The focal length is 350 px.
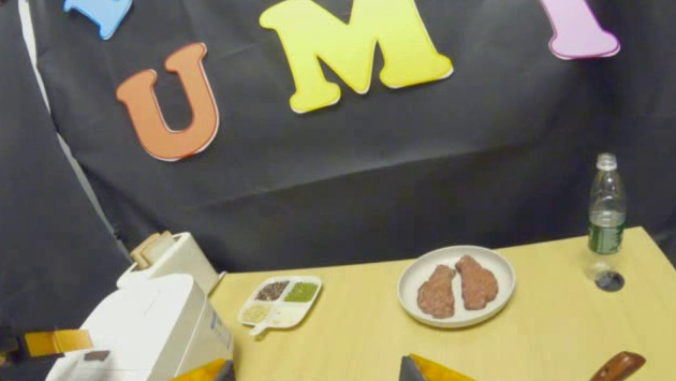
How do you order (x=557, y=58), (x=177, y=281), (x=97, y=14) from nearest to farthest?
1. (x=177, y=281)
2. (x=557, y=58)
3. (x=97, y=14)

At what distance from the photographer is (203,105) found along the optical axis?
2.497 feet

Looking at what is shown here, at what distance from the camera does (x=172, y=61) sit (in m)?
0.731

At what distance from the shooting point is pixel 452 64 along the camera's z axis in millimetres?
632

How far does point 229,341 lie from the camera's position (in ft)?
1.578

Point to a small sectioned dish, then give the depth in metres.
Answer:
(278,304), 0.619 metres

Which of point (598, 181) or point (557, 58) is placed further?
point (557, 58)

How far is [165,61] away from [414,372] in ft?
2.920

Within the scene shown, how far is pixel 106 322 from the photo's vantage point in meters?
0.430

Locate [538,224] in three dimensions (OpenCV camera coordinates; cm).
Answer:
(44.5, 7.2, 67.1)

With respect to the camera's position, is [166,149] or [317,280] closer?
[317,280]

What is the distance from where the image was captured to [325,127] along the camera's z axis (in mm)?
735

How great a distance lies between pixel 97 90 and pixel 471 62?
0.917 metres

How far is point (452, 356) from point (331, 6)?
76.6cm

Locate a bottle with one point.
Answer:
[605,207]

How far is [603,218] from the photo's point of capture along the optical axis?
1.288ft

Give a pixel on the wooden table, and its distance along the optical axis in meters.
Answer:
(538,341), 0.366 meters

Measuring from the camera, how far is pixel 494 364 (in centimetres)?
36.1

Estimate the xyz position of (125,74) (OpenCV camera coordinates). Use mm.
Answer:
(-542, -366, 733)

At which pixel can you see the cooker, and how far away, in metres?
[145,336], 0.365 metres

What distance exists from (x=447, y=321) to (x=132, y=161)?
86.9 centimetres
